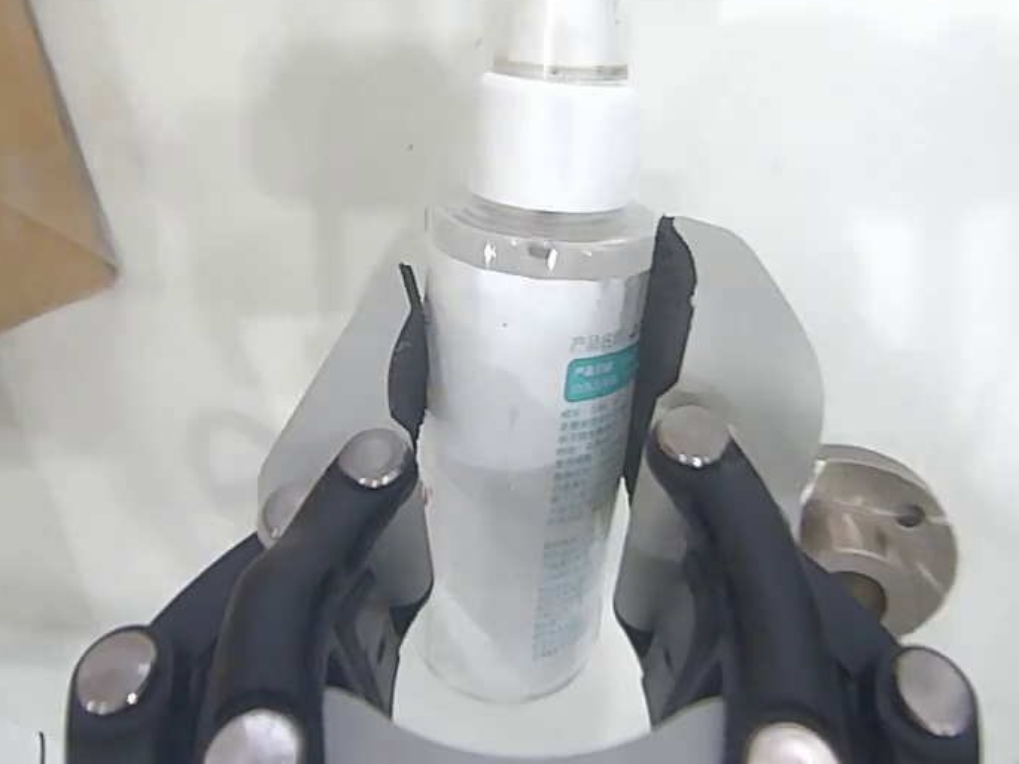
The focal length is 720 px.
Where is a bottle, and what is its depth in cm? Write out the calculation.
Pixel: (538, 264)
Opposite edges: (427, 271), (643, 300)
Size in pixels = √((643 − 427)² + (300 − 271)²) = 218 px
Physical size ≈ 3.5 cm
Depth = focal length × physical size ÷ size in pixels = 720 × 3.5 ÷ 218 = 11.6 cm
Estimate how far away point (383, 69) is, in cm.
17.4
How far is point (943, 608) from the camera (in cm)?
17.8
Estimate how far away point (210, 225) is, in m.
0.20
